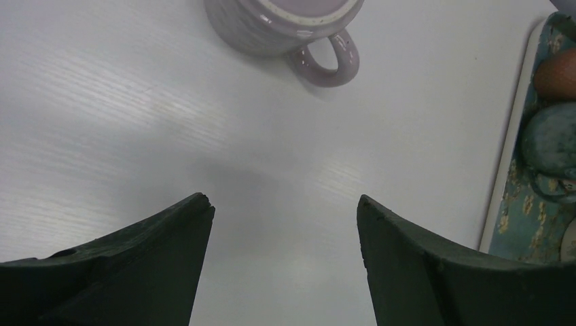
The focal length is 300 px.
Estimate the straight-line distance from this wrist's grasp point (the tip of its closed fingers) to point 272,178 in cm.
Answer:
11.5

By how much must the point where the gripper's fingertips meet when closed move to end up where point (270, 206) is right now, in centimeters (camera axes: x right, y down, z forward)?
(-1.5, 1.9, 11.6)

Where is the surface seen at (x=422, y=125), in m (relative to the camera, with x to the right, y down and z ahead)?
(0.145, -0.046, 0.328)

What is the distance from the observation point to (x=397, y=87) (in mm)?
309

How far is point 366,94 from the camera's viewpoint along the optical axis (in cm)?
29.4

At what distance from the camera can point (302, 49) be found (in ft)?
0.806

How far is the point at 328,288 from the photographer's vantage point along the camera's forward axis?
0.300m

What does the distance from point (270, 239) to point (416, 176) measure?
0.180 meters

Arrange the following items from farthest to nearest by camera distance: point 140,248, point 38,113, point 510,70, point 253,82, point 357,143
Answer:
point 510,70 > point 357,143 > point 253,82 > point 38,113 > point 140,248

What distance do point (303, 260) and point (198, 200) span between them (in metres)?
0.179

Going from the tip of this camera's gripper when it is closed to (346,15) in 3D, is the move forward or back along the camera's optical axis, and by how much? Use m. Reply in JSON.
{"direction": "forward", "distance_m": 0.034}

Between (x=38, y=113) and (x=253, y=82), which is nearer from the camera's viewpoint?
(x=38, y=113)

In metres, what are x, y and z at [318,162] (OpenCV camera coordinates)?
(0.025, -0.004, 0.280)

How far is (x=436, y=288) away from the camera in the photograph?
6.5 cm

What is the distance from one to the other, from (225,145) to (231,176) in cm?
2.7

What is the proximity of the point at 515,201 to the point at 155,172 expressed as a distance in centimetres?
45.2

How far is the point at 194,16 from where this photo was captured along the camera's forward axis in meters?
0.225

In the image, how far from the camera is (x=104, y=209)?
0.214m

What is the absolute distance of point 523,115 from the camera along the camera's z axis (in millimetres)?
387

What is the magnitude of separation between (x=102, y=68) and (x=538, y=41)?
0.486m

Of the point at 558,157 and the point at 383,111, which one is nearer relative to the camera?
the point at 383,111

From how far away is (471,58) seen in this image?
0.347 metres

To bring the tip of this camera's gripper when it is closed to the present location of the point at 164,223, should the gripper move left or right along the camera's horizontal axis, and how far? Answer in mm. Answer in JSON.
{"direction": "left", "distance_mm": 39}

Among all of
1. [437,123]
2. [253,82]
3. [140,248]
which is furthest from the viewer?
[437,123]

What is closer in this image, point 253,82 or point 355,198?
point 253,82

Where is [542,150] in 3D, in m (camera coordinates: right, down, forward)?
(0.304, -0.019, 0.353)
